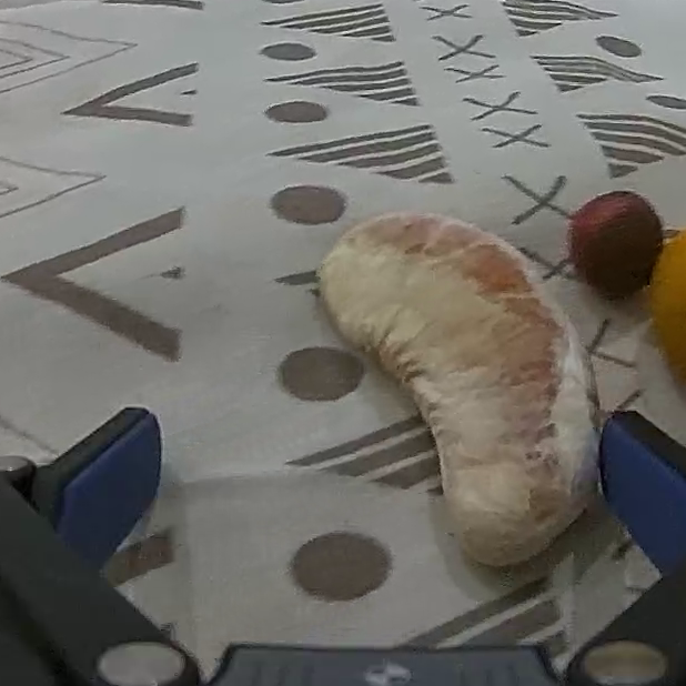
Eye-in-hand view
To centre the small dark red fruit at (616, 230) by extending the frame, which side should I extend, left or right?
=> right
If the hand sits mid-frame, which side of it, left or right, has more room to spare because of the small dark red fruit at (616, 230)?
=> left
